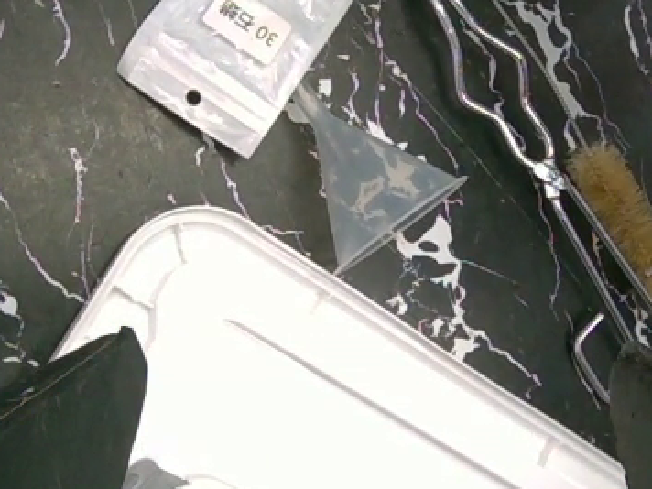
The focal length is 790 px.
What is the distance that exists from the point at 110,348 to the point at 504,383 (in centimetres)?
25.8

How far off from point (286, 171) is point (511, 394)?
13.9 cm

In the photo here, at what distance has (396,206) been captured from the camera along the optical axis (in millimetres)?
337

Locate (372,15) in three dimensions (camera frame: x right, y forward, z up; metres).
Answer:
(0.020, 0.338, 0.097)

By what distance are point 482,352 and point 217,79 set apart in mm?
167

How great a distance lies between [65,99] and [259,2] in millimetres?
81

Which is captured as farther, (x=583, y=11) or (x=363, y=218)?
(x=583, y=11)

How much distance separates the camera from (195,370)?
1.001ft

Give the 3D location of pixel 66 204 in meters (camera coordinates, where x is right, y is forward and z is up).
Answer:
(-0.093, 0.294, 0.014)

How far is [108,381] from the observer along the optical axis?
0.441 feet

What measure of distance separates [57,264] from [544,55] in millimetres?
236

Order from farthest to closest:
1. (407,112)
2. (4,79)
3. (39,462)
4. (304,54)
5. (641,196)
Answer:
(641,196) → (407,112) → (304,54) → (4,79) → (39,462)

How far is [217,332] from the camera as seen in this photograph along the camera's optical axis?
308 millimetres

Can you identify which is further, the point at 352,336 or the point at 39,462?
the point at 352,336

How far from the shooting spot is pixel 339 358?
0.325m

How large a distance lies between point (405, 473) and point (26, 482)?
25.3 cm

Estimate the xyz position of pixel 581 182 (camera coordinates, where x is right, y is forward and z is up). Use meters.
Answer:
(0.119, 0.362, 0.029)

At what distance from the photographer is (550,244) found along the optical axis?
371 mm

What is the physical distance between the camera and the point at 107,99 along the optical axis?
299 mm

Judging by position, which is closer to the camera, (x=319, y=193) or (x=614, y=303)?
(x=319, y=193)

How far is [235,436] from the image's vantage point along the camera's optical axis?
0.311 meters

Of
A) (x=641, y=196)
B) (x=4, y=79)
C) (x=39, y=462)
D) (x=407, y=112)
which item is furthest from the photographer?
(x=641, y=196)

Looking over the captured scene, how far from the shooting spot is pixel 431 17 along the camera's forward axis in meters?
0.348
